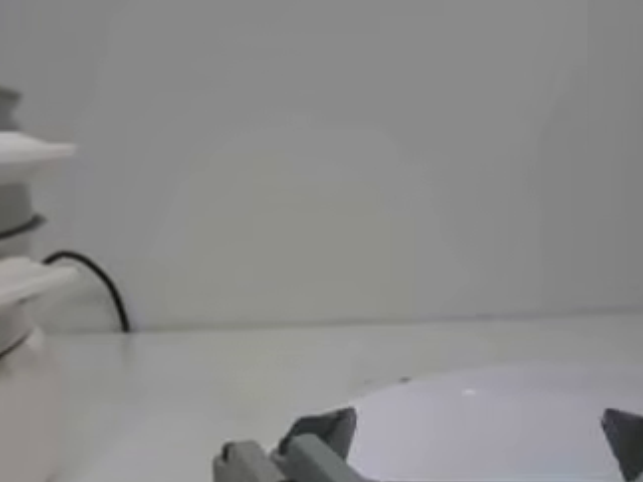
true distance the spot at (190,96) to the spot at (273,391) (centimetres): 29.3
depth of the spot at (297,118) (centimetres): 62.1
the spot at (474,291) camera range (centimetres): 61.7
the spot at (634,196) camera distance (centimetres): 56.8
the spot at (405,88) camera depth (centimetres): 59.1
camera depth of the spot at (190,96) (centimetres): 64.6
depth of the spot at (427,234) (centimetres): 61.5
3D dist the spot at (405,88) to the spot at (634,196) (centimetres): 23.5
